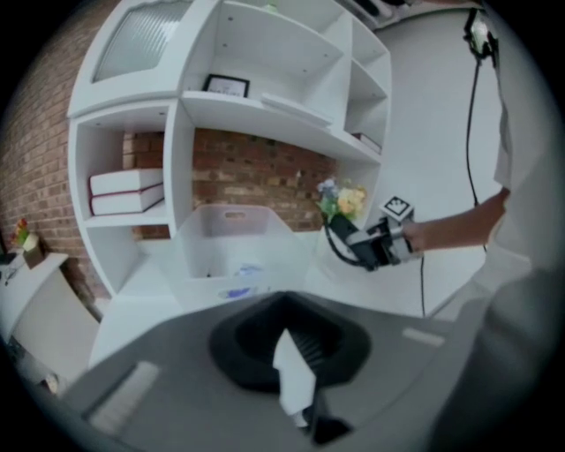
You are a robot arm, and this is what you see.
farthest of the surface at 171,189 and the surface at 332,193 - The surface at 332,193
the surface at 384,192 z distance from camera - 0.719 metres
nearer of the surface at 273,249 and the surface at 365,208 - The surface at 273,249
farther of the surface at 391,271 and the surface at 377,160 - The surface at 391,271
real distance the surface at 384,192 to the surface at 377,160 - 0.384 metres
